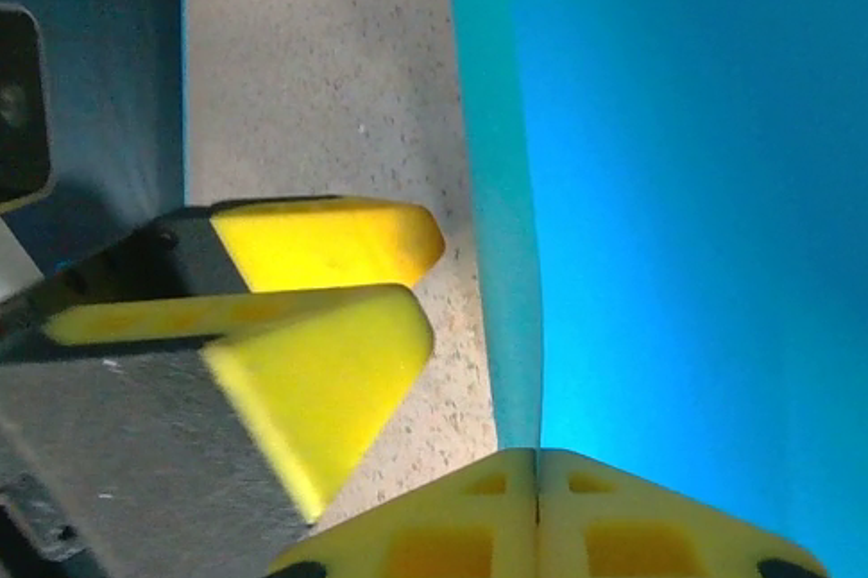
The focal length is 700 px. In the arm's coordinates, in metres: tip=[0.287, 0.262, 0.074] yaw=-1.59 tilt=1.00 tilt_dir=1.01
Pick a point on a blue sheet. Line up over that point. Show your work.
Blue sheet: pixel (738, 70)
Going straight down, the gripper lands at: (802, 407)
Gap right in the picture ≈ -0.011 m
Gap up in the picture ≈ 0.064 m
Picture right, in the arm's axes = (cos(yaw), sin(yaw)) = (cos(-1.59), sin(-1.59)) = (-0.019, -1.000)
Picture up, in the arm's axes = (-sin(yaw), cos(yaw)) = (1.000, -0.019)
Move = gap right × picture right + gap up × picture up = -0.011 × (-0.019, -1.000) + 0.064 × (1.000, -0.019) = (0.064, 0.010) m
Target = tip + move = (0.287, 0.262) + (0.064, 0.010) = (0.351, 0.272) m
Distance to move = √(0.064² + 0.010²) = 0.065 m
Lined up to begin with (within 0.02 m)? 0.065 ≥ 0.02, so no
